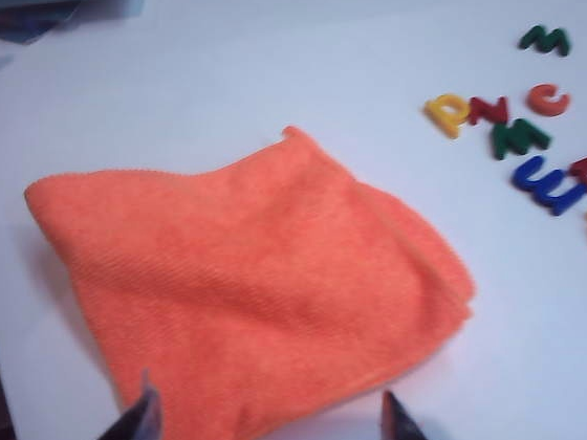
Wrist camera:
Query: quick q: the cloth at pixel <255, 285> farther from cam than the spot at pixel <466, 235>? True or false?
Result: false
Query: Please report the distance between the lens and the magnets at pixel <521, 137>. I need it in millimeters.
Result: 275 mm or so.
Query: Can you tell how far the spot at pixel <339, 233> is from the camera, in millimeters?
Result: I'd say 221 mm.
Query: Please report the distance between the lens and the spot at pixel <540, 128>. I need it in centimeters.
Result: Approximately 28.4 cm.
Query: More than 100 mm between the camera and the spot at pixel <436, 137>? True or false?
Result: true
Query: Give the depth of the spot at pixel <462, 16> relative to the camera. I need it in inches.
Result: About 14.2 in from the camera.
